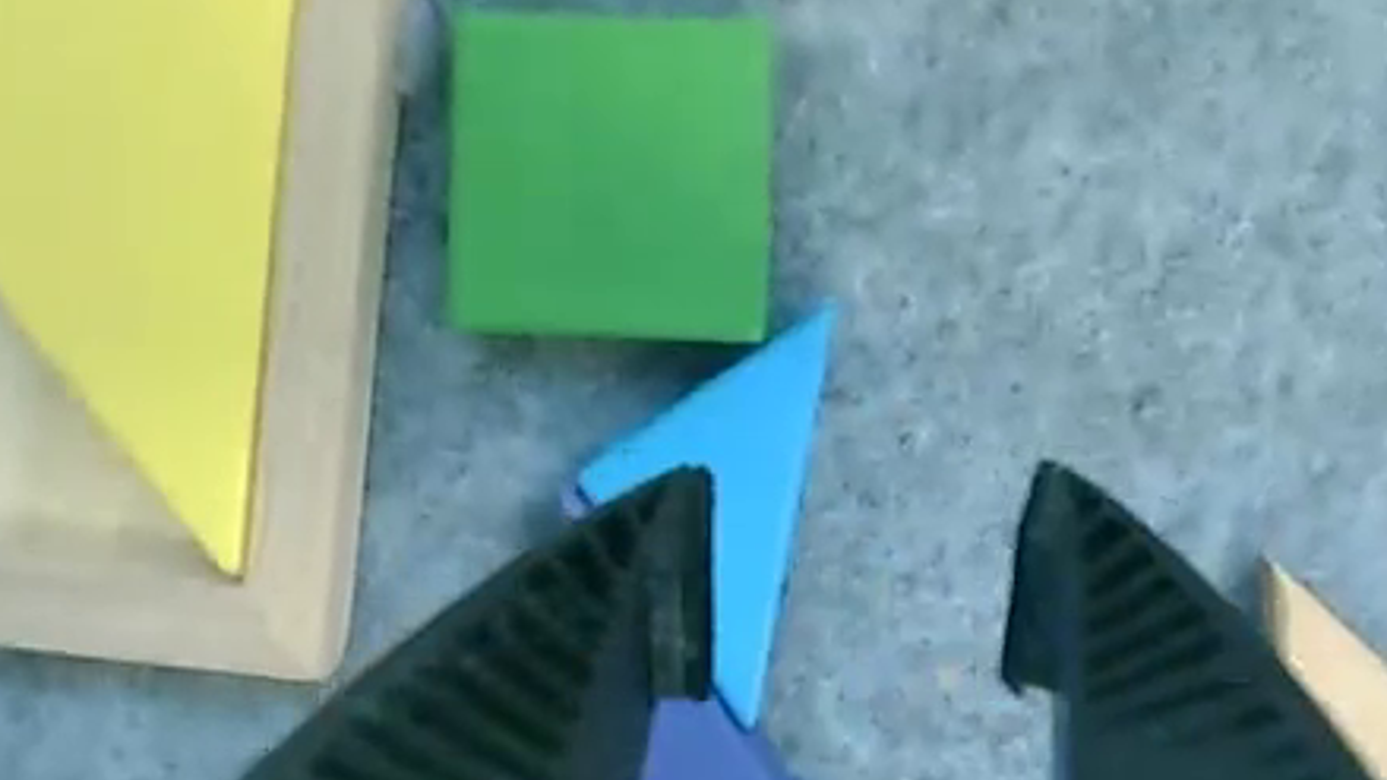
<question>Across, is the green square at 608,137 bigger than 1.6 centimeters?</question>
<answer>Yes.</answer>
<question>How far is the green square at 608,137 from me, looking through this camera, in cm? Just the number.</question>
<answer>15.7</answer>
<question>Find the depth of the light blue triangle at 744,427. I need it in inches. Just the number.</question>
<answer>6.3</answer>
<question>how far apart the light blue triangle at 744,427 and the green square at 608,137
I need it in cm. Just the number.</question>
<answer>3.6</answer>
